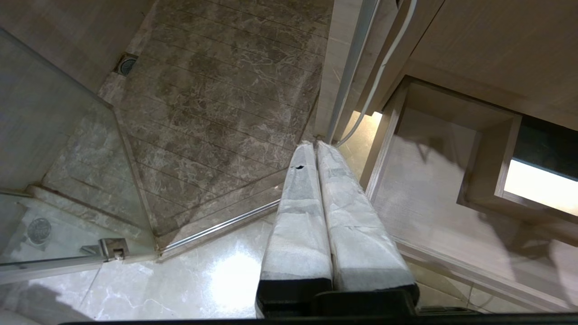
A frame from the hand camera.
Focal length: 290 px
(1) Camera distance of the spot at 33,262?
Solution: 50.0 centimetres.
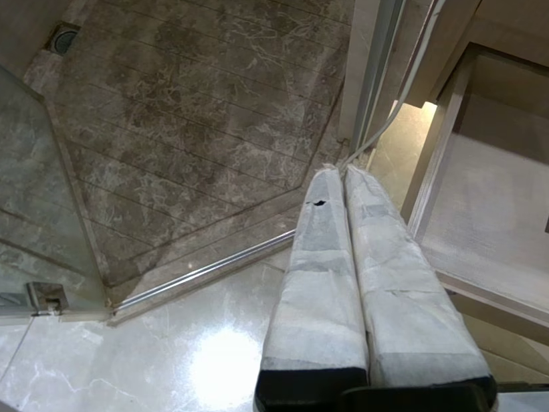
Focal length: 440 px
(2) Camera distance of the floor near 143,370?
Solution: 94.9 centimetres.
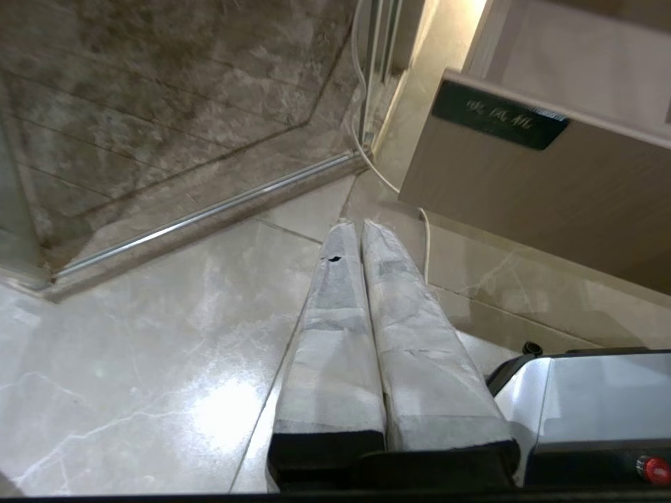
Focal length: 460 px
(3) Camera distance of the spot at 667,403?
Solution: 49.5 centimetres.
